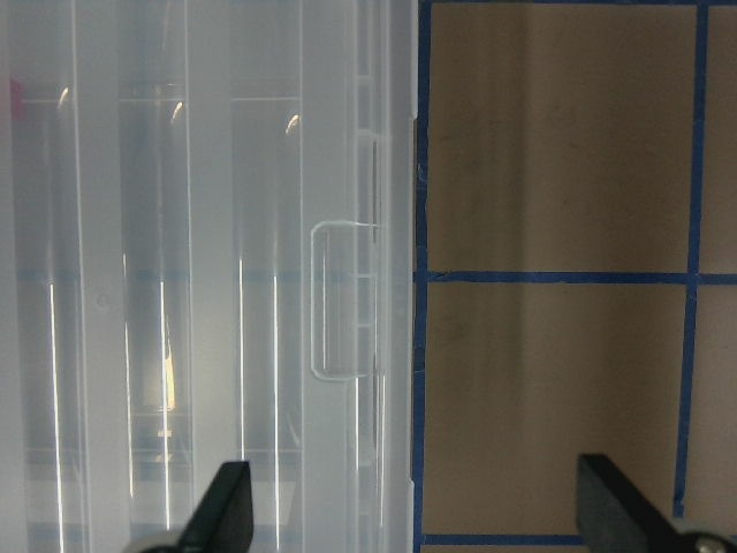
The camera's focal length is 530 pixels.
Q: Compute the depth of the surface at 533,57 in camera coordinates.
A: 45.3 centimetres
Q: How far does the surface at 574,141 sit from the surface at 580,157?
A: 1.5 centimetres
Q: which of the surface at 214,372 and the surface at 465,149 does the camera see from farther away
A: the surface at 465,149
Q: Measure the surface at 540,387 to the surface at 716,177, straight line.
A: 23.8 centimetres
